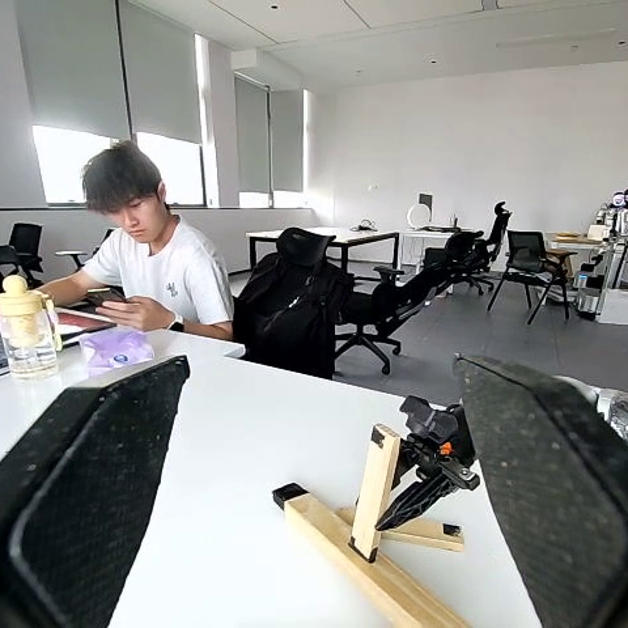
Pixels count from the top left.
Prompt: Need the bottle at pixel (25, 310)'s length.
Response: approx. 18.3 centimeters

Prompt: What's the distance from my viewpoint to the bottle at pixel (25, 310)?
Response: approx. 68.7 centimeters

